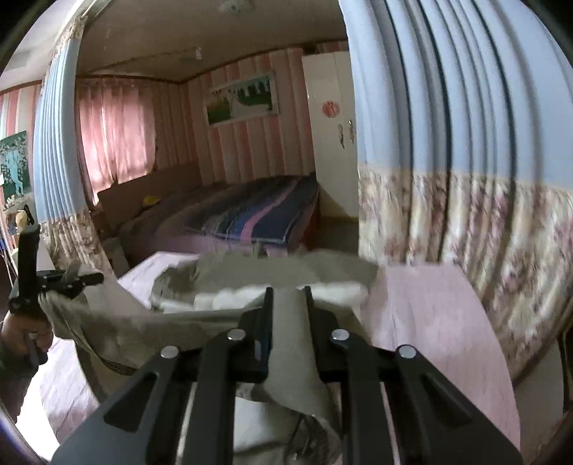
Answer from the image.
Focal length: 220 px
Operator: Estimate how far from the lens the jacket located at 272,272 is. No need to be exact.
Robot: Depth: 0.5 m.
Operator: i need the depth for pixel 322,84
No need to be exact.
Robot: Depth: 2.1 m.
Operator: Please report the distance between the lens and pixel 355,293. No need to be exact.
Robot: That's 0.4 m.
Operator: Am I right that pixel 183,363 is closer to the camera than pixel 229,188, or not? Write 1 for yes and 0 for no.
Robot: 1
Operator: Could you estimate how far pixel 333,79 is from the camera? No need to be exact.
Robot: Close to 2.1 m.
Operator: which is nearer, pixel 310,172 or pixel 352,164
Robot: Pixel 352,164 is nearer the lens.
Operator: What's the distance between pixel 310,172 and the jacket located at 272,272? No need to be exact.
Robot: It's about 2.9 m.
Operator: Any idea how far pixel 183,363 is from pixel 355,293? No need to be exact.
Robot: Estimated: 0.4 m.
